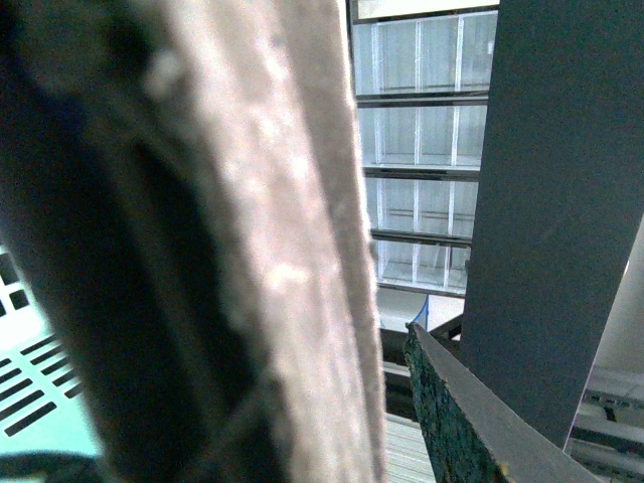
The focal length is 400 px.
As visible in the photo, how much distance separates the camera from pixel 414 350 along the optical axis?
95 millimetres

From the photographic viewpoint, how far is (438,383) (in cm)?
8.0

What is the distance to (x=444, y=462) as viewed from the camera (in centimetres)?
8.0

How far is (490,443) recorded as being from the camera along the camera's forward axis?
6.3 cm

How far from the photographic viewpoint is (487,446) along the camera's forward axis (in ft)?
0.20

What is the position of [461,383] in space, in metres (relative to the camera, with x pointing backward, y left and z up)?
(-0.077, -0.027, -0.026)

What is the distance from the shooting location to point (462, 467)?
0.07 metres

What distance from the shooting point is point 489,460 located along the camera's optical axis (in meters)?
0.06

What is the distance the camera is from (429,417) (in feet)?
0.29

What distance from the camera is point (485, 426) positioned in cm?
6.7
